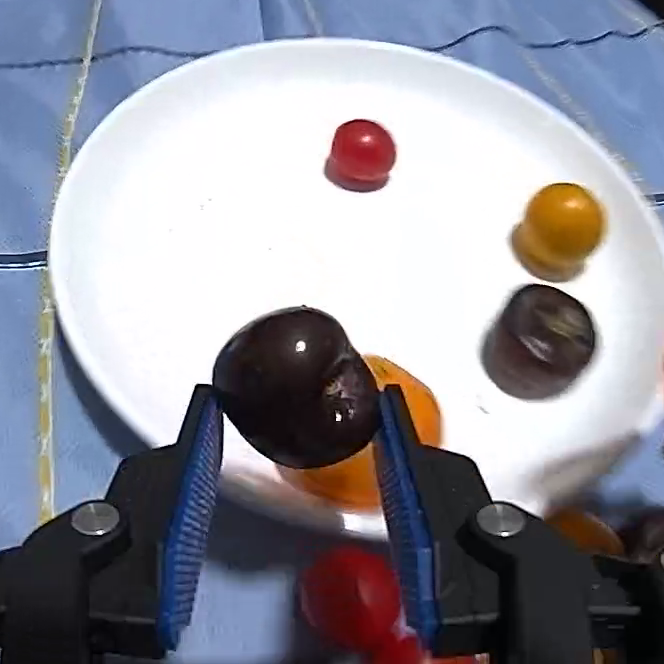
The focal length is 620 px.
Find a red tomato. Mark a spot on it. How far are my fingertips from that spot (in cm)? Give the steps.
Where the fingertips would meet: at (293, 414), depth ≈ 13.1 cm
Red tomato: at (362, 155), depth ≈ 27.2 cm
Forward = object depth - fingertip depth = 27.2 - 13.1 = 14.1 cm
Right of the fingertips ≈ 3.0 cm
Down from the fingertips ≈ -7.9 cm
Total distance = sqrt(forward^2 + right^2 + down^2) = sqrt(14.1^2 + 3.0^2 + (-7.9)^2) = 16.4 cm
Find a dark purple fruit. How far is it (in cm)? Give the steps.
Position in the image: (295, 400)
Edges: (240, 433), (358, 352)
Span in pixels = sqrt((358 - 240)^2 + (433 - 352)^2) = 143 px
Physical span ≈ 2.6 cm
Distance from the camera = focal length * physical span / span in pixels = 620 * 2.6 / 143 = 11.3 cm
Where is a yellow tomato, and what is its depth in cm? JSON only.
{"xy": [560, 225], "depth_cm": 23.9}
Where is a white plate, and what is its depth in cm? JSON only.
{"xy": [145, 215], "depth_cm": 25.2}
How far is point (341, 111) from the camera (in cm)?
31.5
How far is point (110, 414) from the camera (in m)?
0.21
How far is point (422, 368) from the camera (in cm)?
22.5
